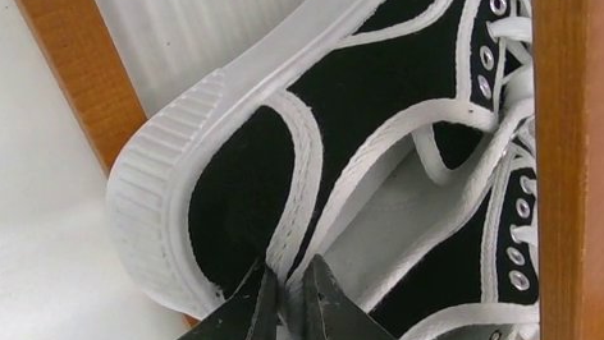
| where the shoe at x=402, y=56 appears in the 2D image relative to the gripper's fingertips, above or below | above |
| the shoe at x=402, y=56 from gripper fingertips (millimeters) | 71 |
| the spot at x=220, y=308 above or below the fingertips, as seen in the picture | below |
